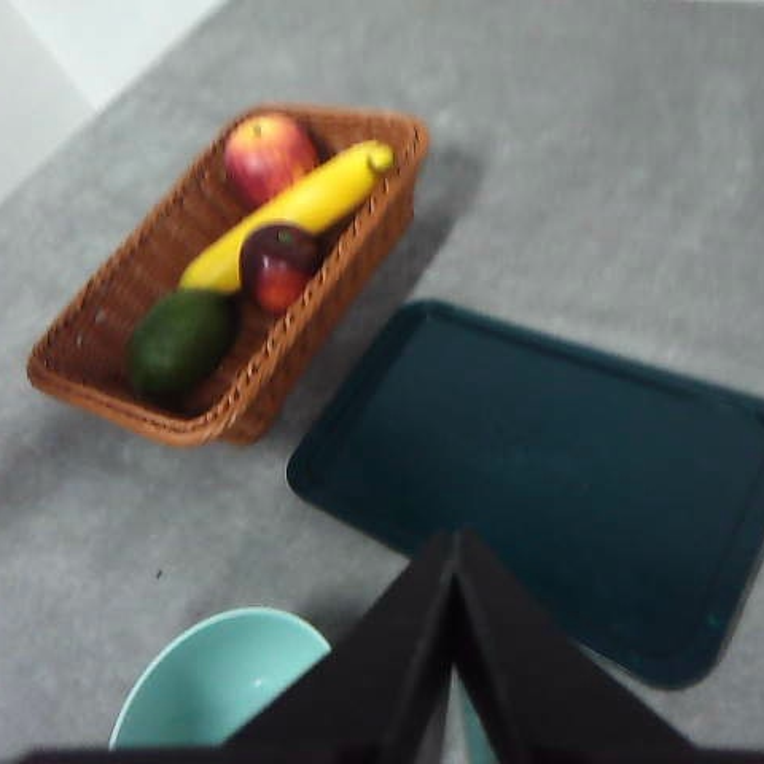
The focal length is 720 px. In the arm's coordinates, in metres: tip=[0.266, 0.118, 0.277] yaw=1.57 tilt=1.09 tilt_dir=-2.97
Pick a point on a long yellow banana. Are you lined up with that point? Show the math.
Long yellow banana: at (285, 214)
Where the gripper would land if lowered vertically: below the image
Offset right in the image ≈ -0.176 m
Offset up in the image ≈ 0.358 m
Image right, in the arm's axes = (cos(yaw), sin(yaw)) = (cos(1.57), sin(1.57)) = (0.001, 1.000)
Image up, in the arm's axes = (-sin(yaw), cos(yaw)) = (-1.000, 0.001)
Move = offset right · image right + offset up · image up = -0.176 · (0.001, 1.000) + 0.358 · (-1.000, 0.001) = (-0.358, -0.176) m
New position = tip + move = (0.266, 0.118) + (-0.358, -0.176) = (-0.092, -0.058) m
Distance to move = √((-0.358)² + (-0.176)²) = 0.399 m
Lined up (within 0.02 m)? 0.399 ≥ 0.02, so no
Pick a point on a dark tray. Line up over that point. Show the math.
Dark tray: at (553, 476)
Where the gripper would land if lowered vertically: below the image
Offset right in the image ≈ -0.017 m
Offset up in the image ≈ 0.158 m
Image right, in the arm's axes = (cos(yaw), sin(yaw)) = (cos(1.57), sin(1.57)) = (0.001, 1.000)
Image up, in the arm's axes = (-sin(yaw), cos(yaw)) = (-1.000, 0.001)
Move = offset right · image right + offset up · image up = -0.017 · (0.001, 1.000) + 0.158 · (-1.000, 0.001) = (-0.158, -0.017) m
New position = tip + move = (0.266, 0.118) + (-0.158, -0.017) = (0.108, 0.101) m
Distance to move = √((-0.158)² + (-0.017)²) = 0.159 m
Already lined up (within 0.02 m)? 0.159 ≥ 0.02, so no
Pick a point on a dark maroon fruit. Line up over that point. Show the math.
Dark maroon fruit: at (280, 265)
Where the gripper would land if lowered vertically: below the image
Offset right in the image ≈ -0.171 m
Offset up in the image ≈ 0.304 m
Image right, in the arm's axes = (cos(yaw), sin(yaw)) = (cos(1.57), sin(1.57)) = (0.001, 1.000)
Image up, in the arm's axes = (-sin(yaw), cos(yaw)) = (-1.000, 0.001)
Move = offset right · image right + offset up · image up = -0.171 · (0.001, 1.000) + 0.304 · (-1.000, 0.001) = (-0.304, -0.171) m
New position = tip + move = (0.266, 0.118) + (-0.304, -0.171) = (-0.038, -0.053) m
Distance to move = √((-0.304)² + (-0.171)²) = 0.349 m
Already lined up (within 0.02 m)? 0.349 ≥ 0.02, so no
